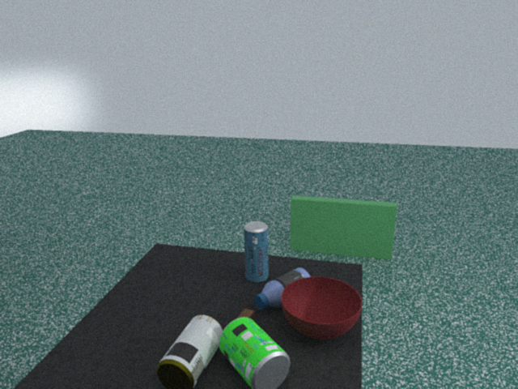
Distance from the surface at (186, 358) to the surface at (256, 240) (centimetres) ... 32.2cm
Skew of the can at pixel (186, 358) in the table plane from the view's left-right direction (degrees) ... 71°
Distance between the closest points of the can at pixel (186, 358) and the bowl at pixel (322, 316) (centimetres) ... 11.6cm
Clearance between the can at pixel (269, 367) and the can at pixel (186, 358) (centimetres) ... 0.4cm
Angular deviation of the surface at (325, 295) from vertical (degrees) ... 33°
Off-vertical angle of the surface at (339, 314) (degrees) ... 50°
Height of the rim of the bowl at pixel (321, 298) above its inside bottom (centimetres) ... 6.3cm
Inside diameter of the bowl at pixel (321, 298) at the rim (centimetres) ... 14.7cm
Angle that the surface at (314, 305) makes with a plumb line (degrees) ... 47°
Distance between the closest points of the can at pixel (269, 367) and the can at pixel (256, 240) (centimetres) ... 19.8cm
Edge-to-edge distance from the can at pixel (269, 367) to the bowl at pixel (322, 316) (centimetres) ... 5.7cm
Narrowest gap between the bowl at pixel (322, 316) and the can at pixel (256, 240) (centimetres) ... 11.4cm
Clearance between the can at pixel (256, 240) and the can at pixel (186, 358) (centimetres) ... 21.0cm
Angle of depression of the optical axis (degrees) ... 21°
